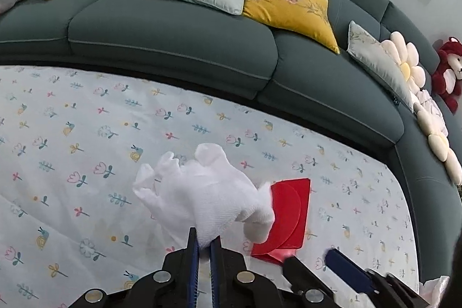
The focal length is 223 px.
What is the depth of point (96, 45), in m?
0.553
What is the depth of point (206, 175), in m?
0.134
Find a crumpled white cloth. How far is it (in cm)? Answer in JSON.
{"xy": [206, 194], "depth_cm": 12.0}
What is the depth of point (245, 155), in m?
0.276
